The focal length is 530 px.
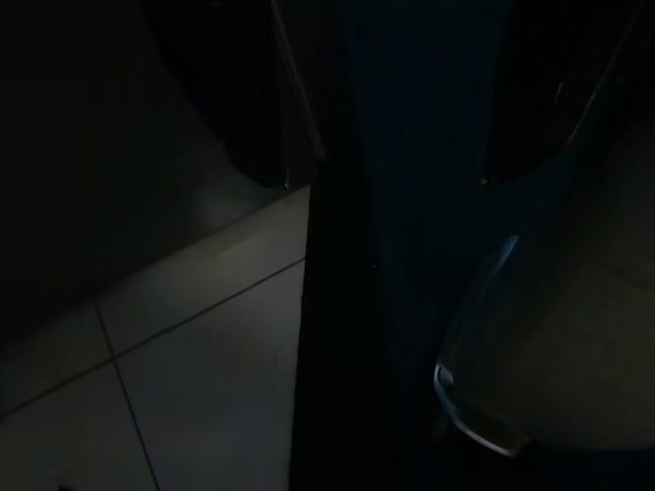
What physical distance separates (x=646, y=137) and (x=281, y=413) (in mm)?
615

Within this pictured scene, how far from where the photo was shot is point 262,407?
66.5 cm

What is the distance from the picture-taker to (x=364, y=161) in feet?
2.457

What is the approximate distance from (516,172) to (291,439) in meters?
0.600

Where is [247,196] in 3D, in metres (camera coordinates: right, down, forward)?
(-0.104, -0.064, 0.700)

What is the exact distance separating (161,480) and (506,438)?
20.36 inches

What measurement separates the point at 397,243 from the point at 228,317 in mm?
244

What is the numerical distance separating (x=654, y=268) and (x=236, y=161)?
0.298ft

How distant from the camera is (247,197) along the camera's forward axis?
27.70 inches

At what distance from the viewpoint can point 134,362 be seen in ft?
2.356

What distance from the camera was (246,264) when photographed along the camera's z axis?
72.7 centimetres

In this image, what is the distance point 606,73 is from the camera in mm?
75

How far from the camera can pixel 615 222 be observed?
114 millimetres

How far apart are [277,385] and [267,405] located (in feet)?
0.088

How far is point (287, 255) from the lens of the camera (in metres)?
0.721

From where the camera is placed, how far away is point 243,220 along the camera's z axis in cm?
74.6

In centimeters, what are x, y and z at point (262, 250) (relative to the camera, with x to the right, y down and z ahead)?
(-8.8, 0.6, 72.9)

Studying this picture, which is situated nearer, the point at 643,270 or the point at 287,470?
the point at 643,270

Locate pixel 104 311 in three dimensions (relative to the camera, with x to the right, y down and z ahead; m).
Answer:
(-0.313, 0.093, 0.751)
